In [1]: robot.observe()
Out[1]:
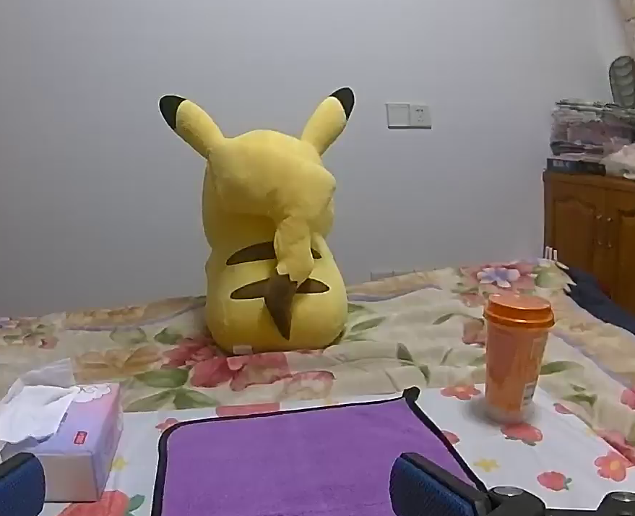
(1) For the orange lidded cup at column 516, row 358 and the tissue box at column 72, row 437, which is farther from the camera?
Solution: The orange lidded cup
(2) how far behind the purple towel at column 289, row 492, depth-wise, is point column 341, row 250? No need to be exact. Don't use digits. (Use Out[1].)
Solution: One hundred fifty-one centimetres
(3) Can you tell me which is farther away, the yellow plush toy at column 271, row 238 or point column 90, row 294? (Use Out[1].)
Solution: Point column 90, row 294
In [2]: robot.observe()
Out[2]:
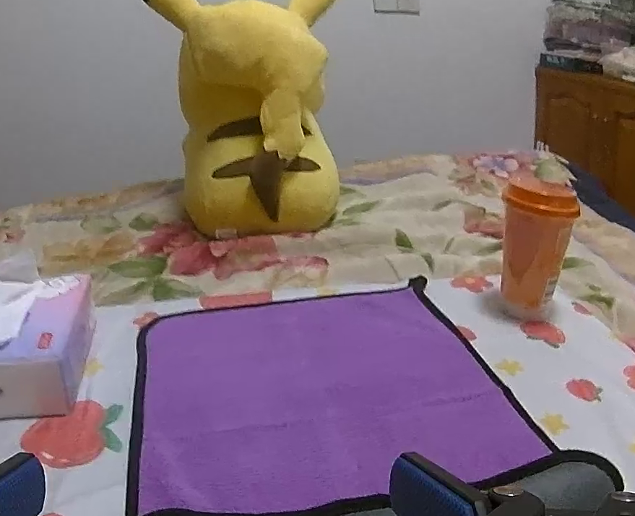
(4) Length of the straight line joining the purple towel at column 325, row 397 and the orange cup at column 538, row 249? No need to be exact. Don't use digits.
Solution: Twenty-six centimetres
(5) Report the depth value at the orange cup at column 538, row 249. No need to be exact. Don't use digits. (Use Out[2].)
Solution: Fifty centimetres
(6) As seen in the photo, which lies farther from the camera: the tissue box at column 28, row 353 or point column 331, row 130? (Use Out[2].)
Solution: Point column 331, row 130
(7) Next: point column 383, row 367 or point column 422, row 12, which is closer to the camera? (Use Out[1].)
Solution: Point column 383, row 367
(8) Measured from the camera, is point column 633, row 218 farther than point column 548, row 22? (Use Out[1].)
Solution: No
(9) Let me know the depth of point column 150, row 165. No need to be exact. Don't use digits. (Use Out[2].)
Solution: One hundred seventy centimetres
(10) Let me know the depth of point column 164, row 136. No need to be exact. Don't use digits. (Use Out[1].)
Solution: One hundred seventy-four centimetres
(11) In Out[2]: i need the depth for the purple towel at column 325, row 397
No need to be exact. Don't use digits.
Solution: Forty centimetres
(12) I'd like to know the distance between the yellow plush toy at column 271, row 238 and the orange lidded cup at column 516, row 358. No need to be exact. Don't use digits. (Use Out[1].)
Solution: Forty-three centimetres
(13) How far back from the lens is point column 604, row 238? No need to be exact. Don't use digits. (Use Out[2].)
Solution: Eighty-three centimetres
